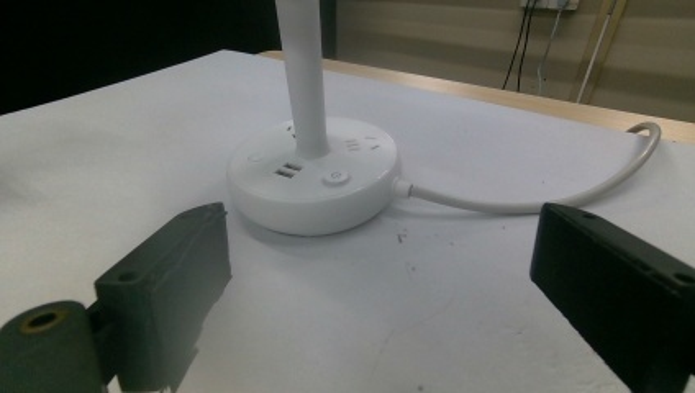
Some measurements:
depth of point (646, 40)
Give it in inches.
Approximately 41.6 inches
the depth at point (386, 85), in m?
Approximately 0.417 meters
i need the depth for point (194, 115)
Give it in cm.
Approximately 37.5 centimeters
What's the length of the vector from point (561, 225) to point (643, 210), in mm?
Approximately 196 millimeters
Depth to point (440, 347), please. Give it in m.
Approximately 0.155 meters
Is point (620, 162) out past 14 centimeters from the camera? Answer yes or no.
Yes
